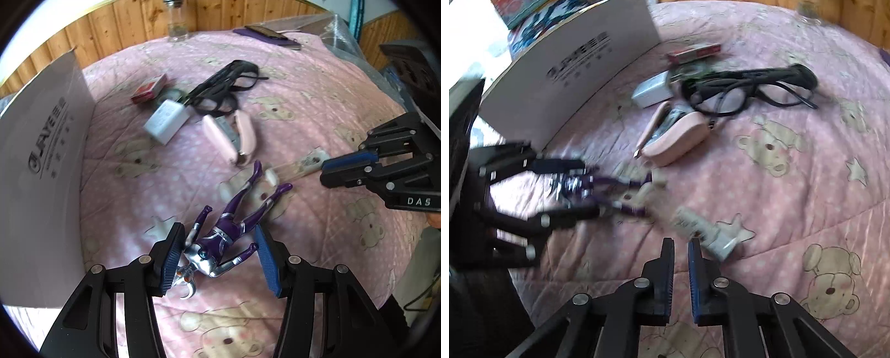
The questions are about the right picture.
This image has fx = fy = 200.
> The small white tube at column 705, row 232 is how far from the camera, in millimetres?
~127 millimetres
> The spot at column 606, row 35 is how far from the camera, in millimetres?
~224 millimetres
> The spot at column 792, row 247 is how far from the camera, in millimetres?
~110 millimetres
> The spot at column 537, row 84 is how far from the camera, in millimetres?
~191 millimetres
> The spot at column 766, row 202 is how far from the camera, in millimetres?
~132 millimetres
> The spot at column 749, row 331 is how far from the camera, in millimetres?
~46 millimetres
